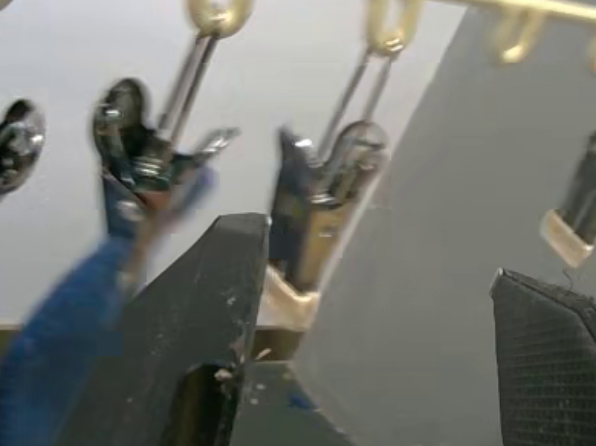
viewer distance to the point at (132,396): 0.064m
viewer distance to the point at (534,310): 0.090m
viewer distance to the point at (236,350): 0.068m
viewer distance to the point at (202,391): 0.067m
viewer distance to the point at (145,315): 0.075m
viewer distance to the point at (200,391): 0.067m
